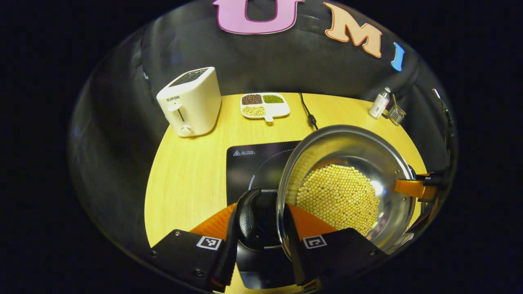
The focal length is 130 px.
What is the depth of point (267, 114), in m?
0.361
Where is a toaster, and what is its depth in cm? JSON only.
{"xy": [190, 102], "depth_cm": 23.0}
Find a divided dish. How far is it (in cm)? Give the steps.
Pixel: (264, 105)
Endpoints: (240, 107), (289, 107)
Apparent size = 289 - 240 = 49 px
Actual size: about 15.4 cm
Distance from the camera = focal length * actual size / apparent size = 130 * 15.4 / 49 = 40.9 cm
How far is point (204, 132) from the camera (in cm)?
31.4
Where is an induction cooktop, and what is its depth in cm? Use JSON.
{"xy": [257, 163], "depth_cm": 22.5}
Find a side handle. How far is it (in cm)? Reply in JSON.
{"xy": [248, 218], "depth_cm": 10.2}
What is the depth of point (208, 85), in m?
0.269
